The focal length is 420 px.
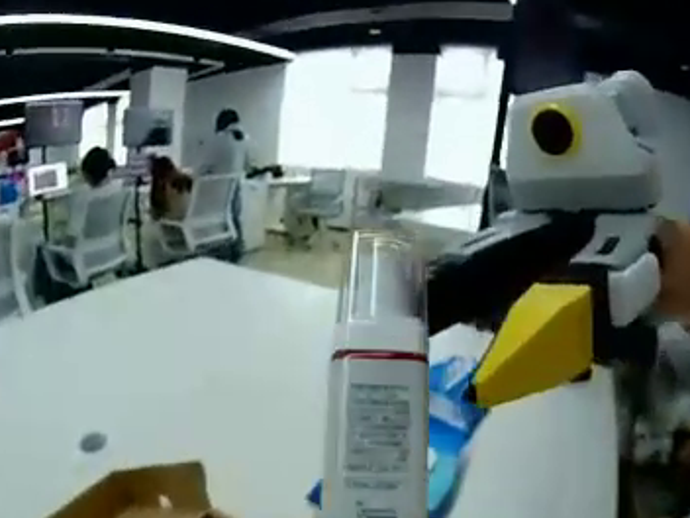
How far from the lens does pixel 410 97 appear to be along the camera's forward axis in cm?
464.9

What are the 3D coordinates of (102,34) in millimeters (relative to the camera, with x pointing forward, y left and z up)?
(3744, 2806, 2767)

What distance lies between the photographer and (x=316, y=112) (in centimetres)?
514.7

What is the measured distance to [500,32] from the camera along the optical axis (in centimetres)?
395.9

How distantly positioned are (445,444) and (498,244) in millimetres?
325

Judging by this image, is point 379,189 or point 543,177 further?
point 379,189

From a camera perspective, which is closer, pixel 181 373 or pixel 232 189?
pixel 181 373

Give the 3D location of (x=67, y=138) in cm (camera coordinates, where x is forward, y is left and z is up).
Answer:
(260.3, 212.5, 103.4)

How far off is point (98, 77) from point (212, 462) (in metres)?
6.822

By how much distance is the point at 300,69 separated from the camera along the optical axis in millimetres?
5158

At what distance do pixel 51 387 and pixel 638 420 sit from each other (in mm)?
1459

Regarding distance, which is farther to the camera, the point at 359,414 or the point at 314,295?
the point at 314,295

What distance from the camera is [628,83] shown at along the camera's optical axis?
0.517 ft

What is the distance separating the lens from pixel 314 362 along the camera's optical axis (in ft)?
2.229

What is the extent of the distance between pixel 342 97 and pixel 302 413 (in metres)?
4.998

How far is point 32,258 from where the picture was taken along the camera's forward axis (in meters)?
2.271

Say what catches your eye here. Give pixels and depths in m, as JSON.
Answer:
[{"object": "blue soft pack", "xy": [455, 418], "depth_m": 0.472}, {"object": "white pump bottle", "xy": [373, 407], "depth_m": 0.102}]

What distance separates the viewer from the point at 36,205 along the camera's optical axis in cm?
250.3
